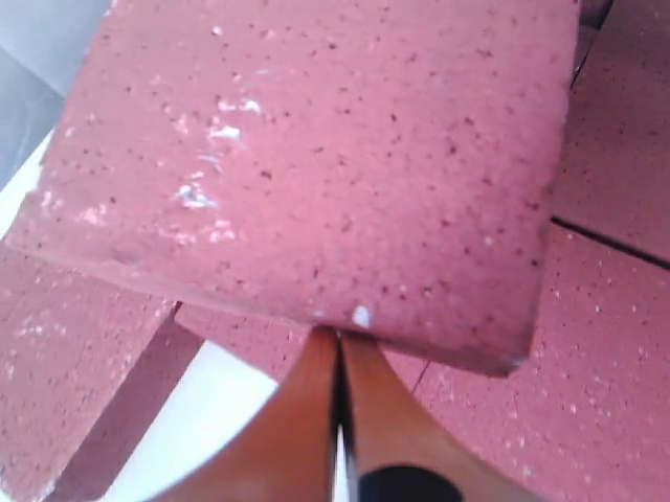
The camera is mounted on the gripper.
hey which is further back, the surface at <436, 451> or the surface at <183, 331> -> Of the surface at <436, 451> and the surface at <183, 331>, the one farther from the camera is the surface at <183, 331>.
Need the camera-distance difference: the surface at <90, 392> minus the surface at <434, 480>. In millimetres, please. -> From the camera, the surface at <90, 392> is more distant than the surface at <434, 480> by 199 mm.
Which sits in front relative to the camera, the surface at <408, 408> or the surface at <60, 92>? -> For the surface at <408, 408> versus the surface at <60, 92>, closer to the camera is the surface at <408, 408>.
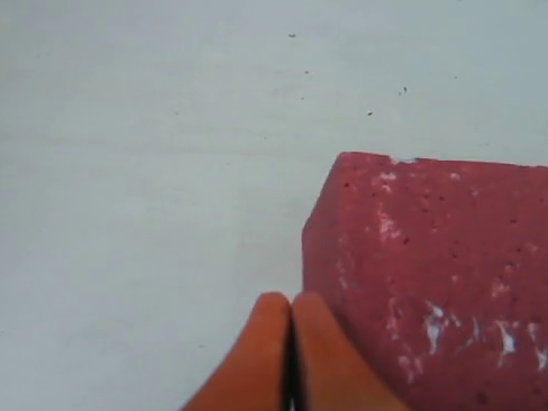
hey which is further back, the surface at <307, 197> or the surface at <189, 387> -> Of the surface at <307, 197> and the surface at <189, 387>, the one farther from the camera is the surface at <307, 197>.
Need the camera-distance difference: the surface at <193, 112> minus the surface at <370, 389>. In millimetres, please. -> From the camera, the surface at <193, 112> is more distant than the surface at <370, 389> by 121 mm.
